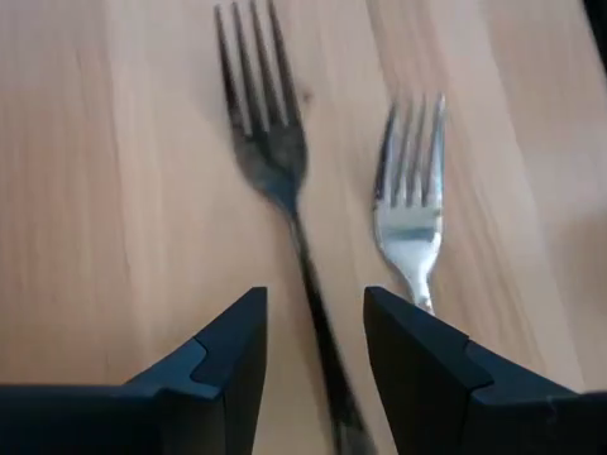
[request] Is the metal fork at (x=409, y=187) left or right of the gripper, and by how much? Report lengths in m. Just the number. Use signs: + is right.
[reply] +0.035
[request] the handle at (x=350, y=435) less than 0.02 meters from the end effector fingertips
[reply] no
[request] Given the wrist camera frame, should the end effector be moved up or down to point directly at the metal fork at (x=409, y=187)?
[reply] up
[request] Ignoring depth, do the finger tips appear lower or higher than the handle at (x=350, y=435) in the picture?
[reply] higher
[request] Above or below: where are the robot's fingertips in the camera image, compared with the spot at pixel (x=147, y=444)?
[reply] above
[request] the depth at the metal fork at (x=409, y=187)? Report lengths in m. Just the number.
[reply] 0.141
